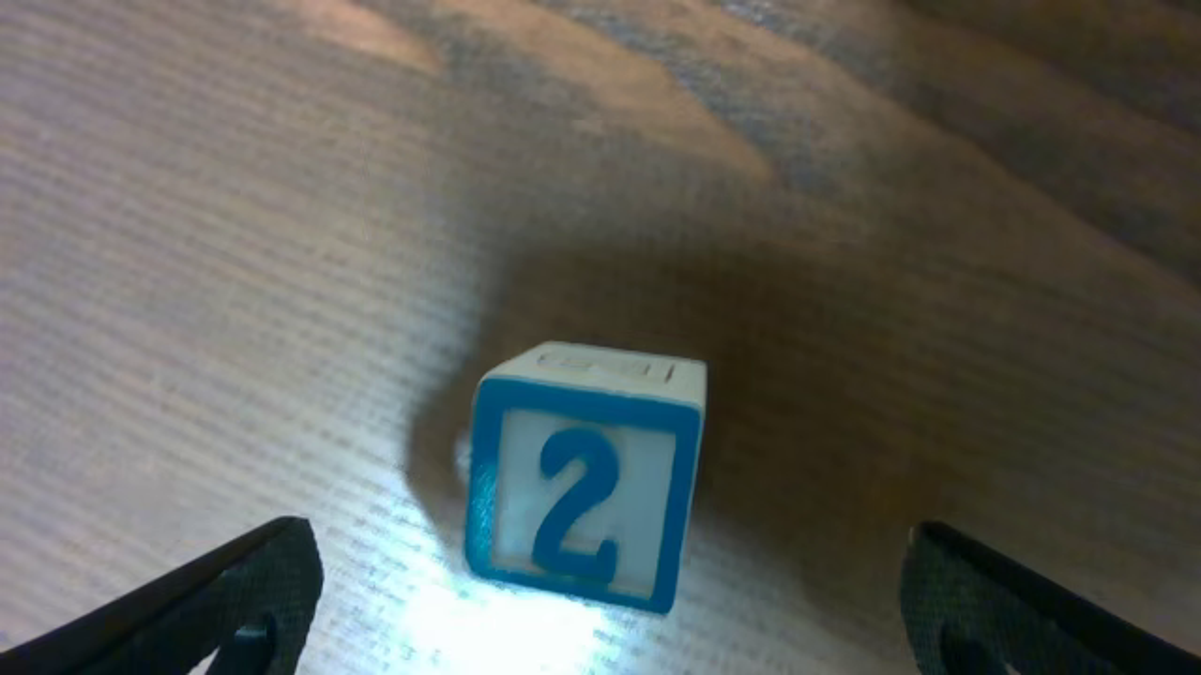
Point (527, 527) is 30 millimeters above the table.
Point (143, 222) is 0 millimeters above the table.
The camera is 104 millimeters above the table.
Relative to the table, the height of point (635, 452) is 31 millimeters.
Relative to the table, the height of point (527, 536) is 30 millimeters.
